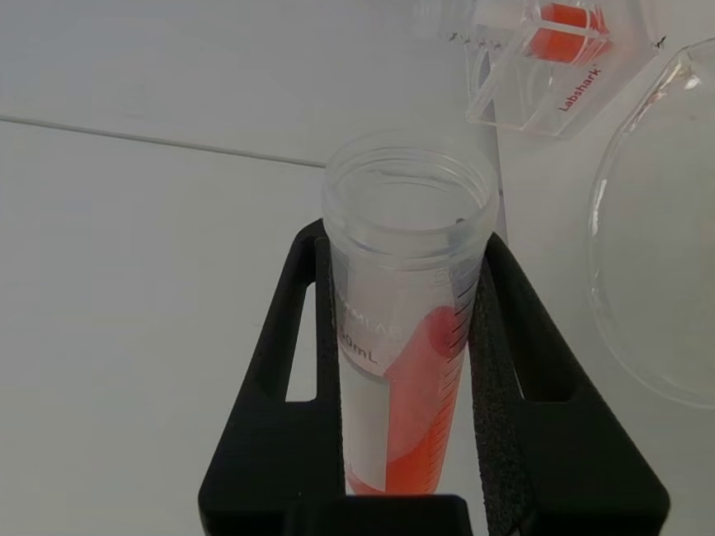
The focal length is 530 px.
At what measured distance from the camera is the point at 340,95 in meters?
0.46

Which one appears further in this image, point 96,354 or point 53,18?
point 53,18

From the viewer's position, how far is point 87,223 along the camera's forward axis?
1.259ft

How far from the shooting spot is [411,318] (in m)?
0.11

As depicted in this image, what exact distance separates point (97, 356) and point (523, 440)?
0.35 meters

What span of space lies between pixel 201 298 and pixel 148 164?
4.59 inches

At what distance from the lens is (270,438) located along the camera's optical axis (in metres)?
0.07

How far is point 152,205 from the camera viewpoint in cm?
39.8

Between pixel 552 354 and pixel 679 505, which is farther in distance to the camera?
pixel 679 505

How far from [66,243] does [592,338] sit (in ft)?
1.20

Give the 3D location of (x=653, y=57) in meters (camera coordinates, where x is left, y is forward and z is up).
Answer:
(-0.164, 0.292, 0.117)

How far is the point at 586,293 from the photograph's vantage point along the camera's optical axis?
0.35 m

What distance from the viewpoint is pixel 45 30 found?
1.371ft

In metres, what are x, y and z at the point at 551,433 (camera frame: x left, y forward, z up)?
(-0.026, 0.072, -0.022)

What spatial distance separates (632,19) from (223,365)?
0.33 meters

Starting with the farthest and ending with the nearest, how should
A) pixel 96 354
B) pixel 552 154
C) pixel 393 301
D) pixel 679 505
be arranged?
pixel 552 154 → pixel 96 354 → pixel 679 505 → pixel 393 301

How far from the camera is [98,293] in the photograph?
0.37 meters
